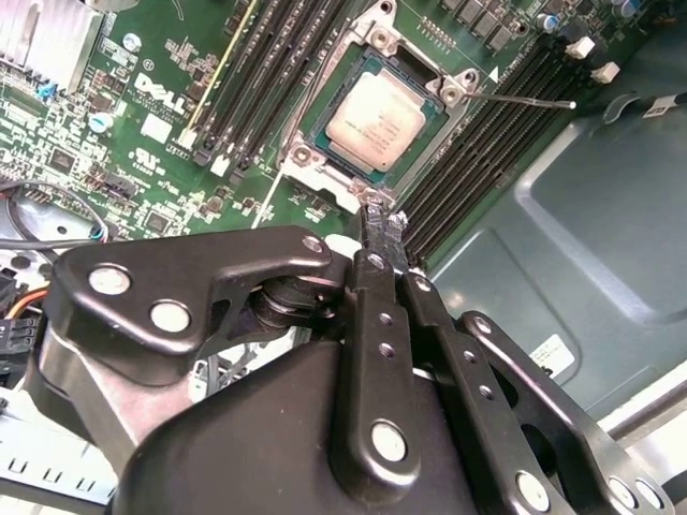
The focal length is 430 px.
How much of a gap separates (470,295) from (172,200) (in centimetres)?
18.1

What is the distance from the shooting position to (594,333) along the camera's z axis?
0.166m

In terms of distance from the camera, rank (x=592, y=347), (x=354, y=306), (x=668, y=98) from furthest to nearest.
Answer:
1. (x=668, y=98)
2. (x=592, y=347)
3. (x=354, y=306)

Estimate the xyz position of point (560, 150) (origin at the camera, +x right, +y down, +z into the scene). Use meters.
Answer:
(0.124, -0.059, 0.239)

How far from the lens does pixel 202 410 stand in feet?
0.209

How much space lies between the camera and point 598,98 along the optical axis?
0.747 feet

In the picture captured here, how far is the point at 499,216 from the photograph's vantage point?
252 mm

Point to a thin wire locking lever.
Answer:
[525,100]

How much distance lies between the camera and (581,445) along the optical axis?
0.307 ft

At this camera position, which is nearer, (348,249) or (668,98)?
(348,249)

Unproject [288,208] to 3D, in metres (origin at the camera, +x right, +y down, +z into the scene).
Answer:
(-0.032, -0.027, 0.255)

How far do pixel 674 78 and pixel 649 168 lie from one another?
4.7cm

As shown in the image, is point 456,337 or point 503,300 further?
point 503,300

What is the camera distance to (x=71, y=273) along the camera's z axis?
68mm

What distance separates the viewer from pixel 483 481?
70 mm

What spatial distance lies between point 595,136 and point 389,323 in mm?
193

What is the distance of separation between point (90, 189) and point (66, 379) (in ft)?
0.671

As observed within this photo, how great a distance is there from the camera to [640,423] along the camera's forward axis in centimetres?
13.7

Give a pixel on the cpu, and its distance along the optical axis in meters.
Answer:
(376, 113), 0.220 meters
